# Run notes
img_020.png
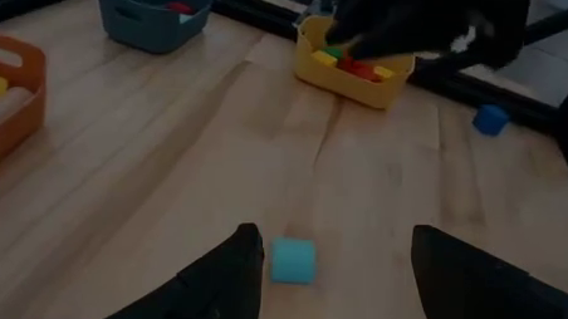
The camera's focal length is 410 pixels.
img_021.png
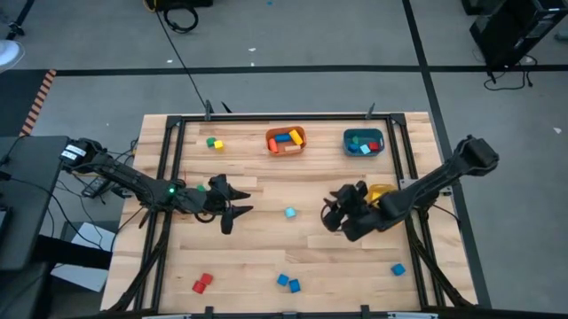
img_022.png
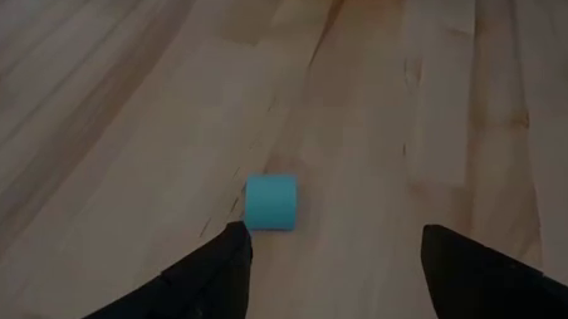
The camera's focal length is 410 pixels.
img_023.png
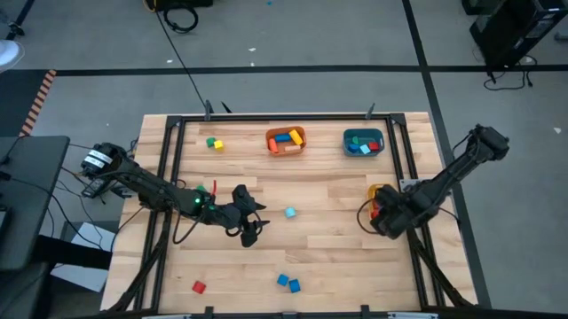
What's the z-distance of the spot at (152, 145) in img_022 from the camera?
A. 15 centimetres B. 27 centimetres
B.
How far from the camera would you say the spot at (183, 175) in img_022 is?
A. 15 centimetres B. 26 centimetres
B.
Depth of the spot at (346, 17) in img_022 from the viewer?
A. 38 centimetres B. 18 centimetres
A.
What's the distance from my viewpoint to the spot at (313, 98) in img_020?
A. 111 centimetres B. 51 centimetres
B.
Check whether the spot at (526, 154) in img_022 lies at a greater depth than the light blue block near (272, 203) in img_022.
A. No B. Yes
B.
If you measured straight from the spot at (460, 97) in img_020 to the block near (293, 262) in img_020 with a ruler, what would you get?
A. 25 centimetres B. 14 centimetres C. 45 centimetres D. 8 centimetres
C.
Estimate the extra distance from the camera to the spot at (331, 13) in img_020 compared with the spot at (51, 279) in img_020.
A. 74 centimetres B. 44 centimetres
B.
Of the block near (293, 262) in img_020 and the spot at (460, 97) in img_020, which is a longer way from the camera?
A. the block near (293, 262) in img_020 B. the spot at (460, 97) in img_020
B.
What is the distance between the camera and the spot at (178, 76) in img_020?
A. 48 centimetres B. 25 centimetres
A.
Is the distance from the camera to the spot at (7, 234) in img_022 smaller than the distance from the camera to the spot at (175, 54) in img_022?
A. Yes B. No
A.
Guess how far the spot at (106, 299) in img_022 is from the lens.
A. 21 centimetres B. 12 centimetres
A.
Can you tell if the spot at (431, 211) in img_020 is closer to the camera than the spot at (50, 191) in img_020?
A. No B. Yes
A.
